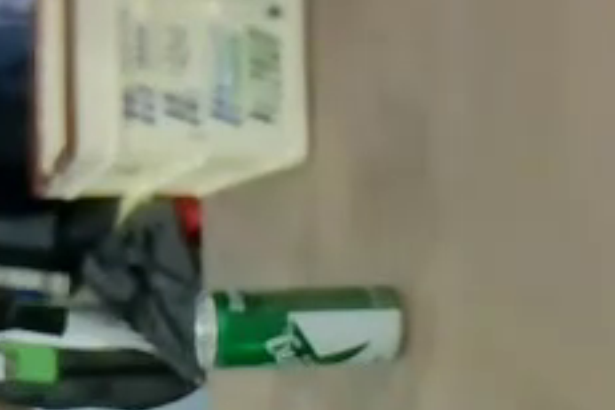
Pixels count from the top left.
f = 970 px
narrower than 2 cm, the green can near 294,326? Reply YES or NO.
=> NO.
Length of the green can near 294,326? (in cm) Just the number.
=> 13.7
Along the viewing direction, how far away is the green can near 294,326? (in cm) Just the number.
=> 62.7
